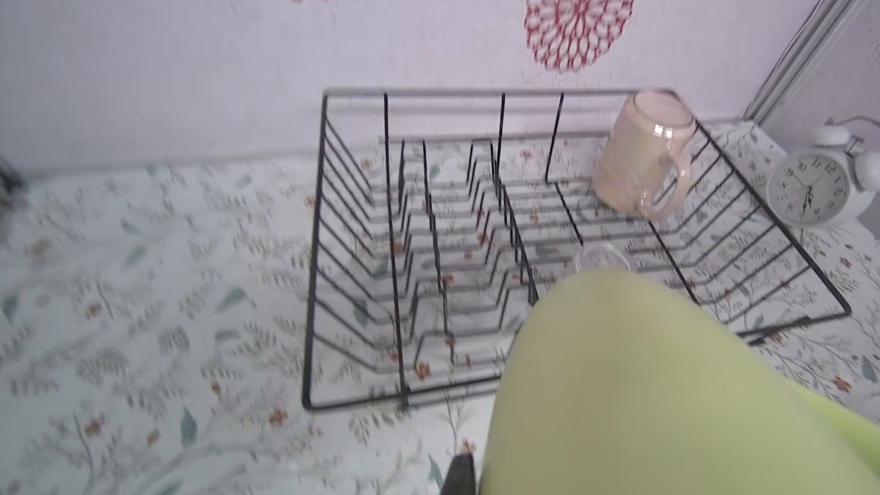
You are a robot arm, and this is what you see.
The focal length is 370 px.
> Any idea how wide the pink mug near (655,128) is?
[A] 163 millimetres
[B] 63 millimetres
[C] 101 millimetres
C
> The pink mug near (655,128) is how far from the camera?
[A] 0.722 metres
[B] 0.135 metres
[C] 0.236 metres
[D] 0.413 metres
D
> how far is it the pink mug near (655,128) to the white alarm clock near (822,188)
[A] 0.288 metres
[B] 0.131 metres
A
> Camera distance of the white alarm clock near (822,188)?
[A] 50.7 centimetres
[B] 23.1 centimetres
A
